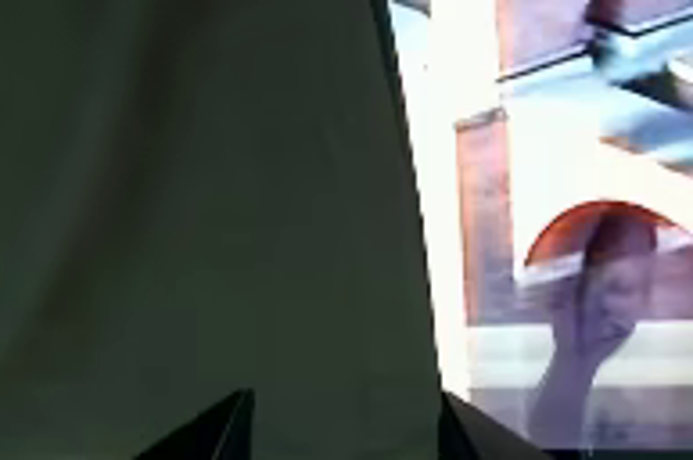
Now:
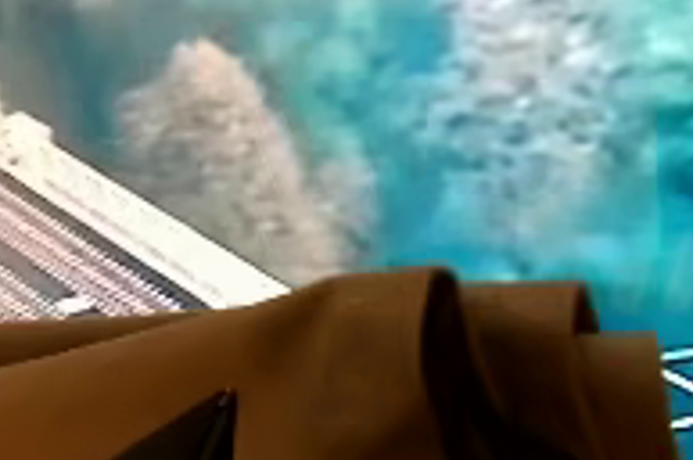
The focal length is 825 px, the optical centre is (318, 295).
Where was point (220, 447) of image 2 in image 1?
on the gripper
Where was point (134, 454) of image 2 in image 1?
on the gripper
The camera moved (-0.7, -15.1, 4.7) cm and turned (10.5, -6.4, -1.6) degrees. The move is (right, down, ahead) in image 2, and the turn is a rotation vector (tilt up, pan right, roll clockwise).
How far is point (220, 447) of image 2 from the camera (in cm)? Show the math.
Match in image 1: it moves with the camera, so can't triangulate
Depth ≈ 14.8 cm
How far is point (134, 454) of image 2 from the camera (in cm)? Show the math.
Match in image 1: it moves with the camera, so can't triangulate
Depth ≈ 13.1 cm
